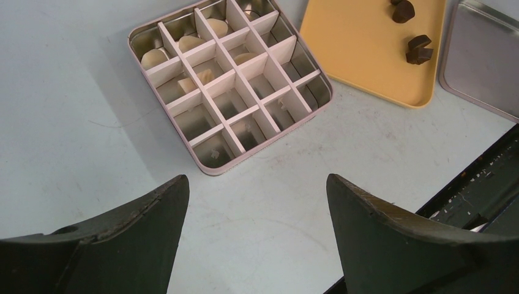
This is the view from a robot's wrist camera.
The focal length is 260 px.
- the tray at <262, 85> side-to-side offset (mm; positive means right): 4
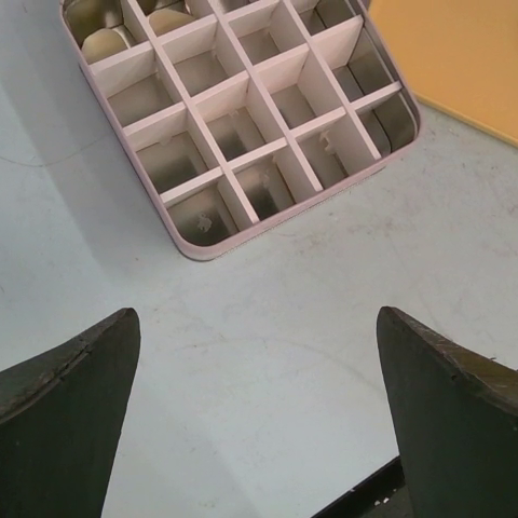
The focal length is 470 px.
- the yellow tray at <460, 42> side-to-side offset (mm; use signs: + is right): 167
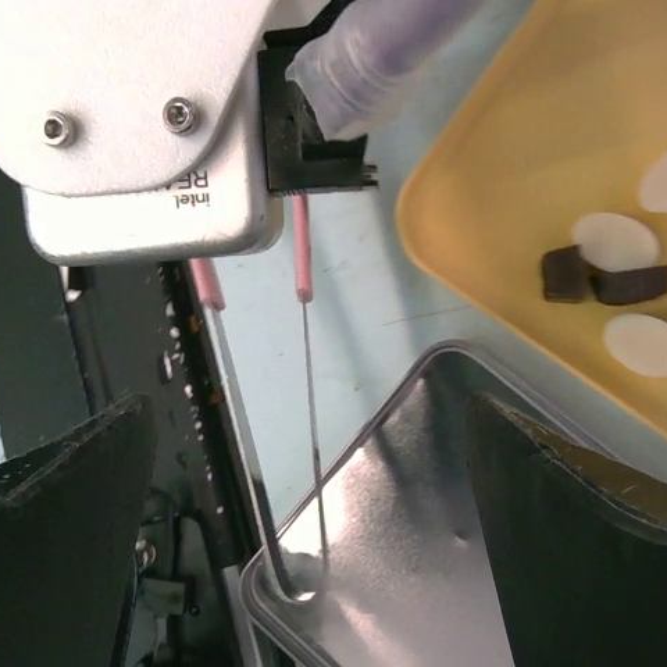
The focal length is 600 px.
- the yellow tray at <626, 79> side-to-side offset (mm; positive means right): 163
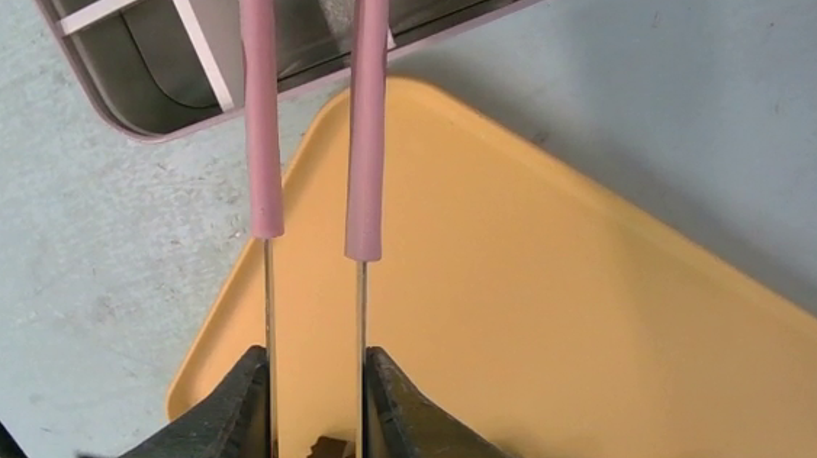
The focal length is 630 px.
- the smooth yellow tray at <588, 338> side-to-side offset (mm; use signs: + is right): 119
